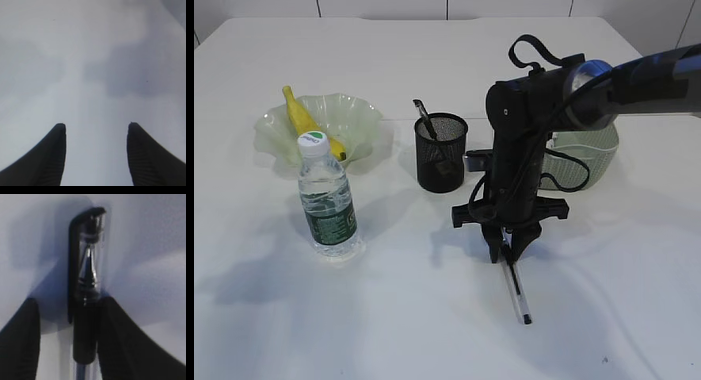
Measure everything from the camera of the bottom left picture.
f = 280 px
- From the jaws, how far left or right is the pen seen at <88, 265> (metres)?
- 0.008 meters to the right
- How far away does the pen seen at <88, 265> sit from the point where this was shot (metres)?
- 0.104 meters
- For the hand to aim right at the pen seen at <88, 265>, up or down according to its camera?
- Up
